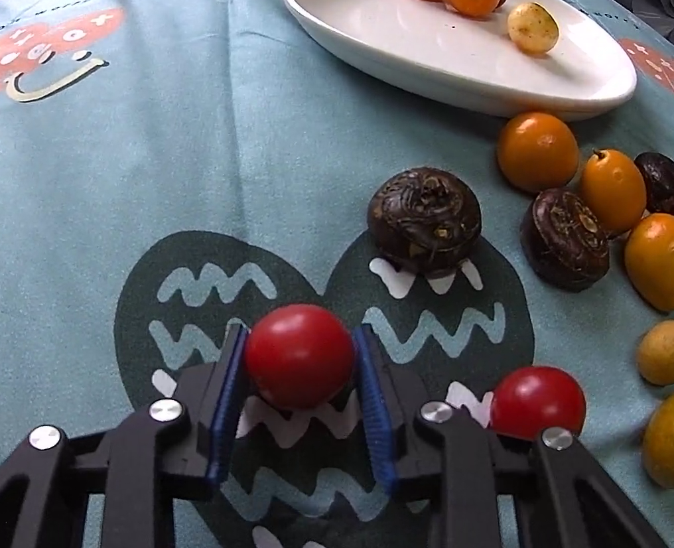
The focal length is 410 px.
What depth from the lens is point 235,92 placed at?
7.55 inches

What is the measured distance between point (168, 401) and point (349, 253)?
8.6cm

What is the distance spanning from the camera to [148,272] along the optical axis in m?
0.13

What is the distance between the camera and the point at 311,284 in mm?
139

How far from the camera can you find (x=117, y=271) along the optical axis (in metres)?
0.13

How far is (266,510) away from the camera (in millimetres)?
99

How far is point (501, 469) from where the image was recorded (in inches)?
2.81

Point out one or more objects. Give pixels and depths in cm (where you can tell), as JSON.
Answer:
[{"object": "smooth red tomato", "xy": [300, 364], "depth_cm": 10.2}, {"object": "blue heart-patterned cloth", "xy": [67, 182], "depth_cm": 14.9}, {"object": "dark water chestnut", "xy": [424, 219]}]

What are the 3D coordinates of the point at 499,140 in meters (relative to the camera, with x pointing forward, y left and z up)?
(0.168, -0.075, 0.058)

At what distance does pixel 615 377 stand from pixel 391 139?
0.14 meters

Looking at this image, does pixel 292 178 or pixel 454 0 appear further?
pixel 454 0

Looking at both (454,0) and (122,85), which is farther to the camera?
(454,0)

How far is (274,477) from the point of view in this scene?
105 mm

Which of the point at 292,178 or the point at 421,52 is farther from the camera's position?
the point at 421,52

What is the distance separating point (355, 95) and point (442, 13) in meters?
0.15

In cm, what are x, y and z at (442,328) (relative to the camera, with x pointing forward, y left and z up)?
(13.5, -3.6, -1.9)

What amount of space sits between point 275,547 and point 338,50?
0.697 ft

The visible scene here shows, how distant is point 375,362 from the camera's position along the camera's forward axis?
105mm
